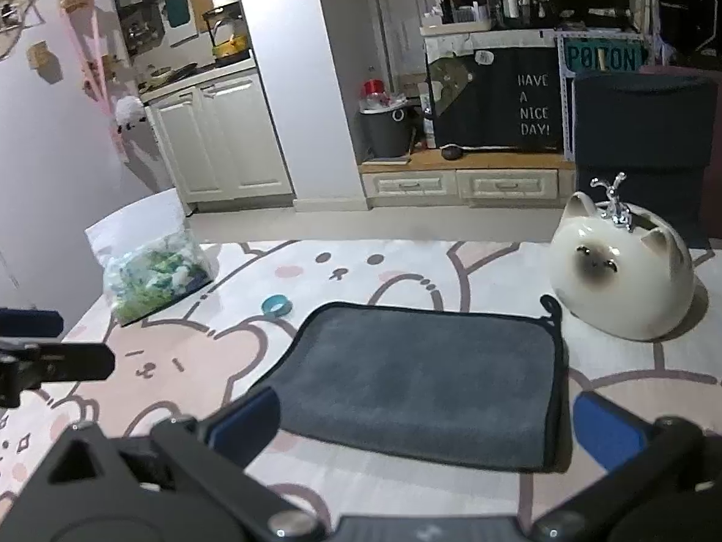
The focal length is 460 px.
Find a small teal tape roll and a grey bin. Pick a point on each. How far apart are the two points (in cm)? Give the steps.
Small teal tape roll: pixel (276, 304), depth ~ 58.3 cm
Grey bin: pixel (385, 128), depth ~ 217.5 cm
Offset in the image plane ~ 82.6 cm
Depth offset = 217.5 - 58.3 = 159.2 cm
Total distance = sqrt(offset in the image plane**2 + depth offset**2) = sqrt(82.6**2 + 159.2**2) = 179.4 cm
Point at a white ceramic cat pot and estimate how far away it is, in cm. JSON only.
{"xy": [619, 263], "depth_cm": 41.7}
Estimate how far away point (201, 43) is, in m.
2.420
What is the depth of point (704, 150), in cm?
99.9
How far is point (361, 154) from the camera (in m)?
2.278
